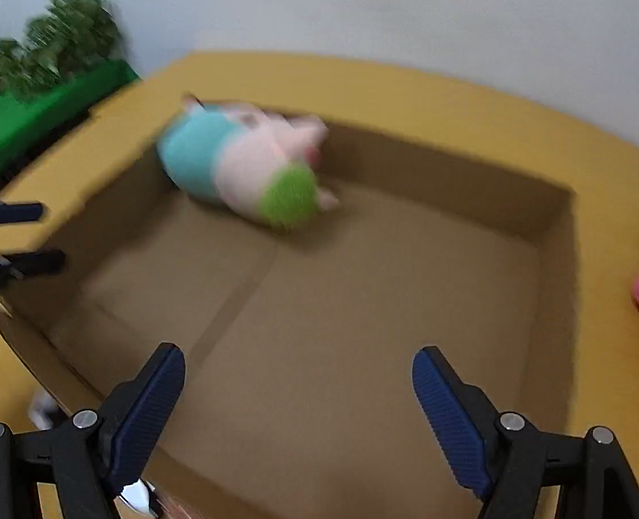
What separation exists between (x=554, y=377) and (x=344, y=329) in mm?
169

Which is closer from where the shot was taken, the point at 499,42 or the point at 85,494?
the point at 85,494

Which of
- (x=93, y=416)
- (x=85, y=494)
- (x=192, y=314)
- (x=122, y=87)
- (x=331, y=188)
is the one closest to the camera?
(x=85, y=494)

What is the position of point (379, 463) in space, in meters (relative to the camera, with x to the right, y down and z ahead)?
(0.043, 0.140, 0.209)

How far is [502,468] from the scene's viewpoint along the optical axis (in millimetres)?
61

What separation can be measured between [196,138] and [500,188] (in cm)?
29.4

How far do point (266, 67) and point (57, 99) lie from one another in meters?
0.713

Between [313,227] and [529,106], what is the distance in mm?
572

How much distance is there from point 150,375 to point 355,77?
2.232 feet

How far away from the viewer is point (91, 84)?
0.880 meters

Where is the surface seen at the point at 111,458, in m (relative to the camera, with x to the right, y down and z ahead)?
(-0.047, 0.046, 0.060)

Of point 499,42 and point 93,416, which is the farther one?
point 499,42

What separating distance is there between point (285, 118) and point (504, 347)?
0.313 metres

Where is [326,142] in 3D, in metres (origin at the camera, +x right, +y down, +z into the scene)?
(0.008, -0.122, 0.353)

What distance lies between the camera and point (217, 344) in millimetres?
269

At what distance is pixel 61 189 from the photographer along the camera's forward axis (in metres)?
0.430

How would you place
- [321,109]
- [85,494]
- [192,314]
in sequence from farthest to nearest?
[321,109], [192,314], [85,494]

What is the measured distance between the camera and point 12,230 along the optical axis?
1.242 ft

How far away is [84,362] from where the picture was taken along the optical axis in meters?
0.253

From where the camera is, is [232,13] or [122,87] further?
[122,87]

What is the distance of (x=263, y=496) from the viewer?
0.195 m

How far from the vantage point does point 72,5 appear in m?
0.708

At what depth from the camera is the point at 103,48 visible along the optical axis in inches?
33.29
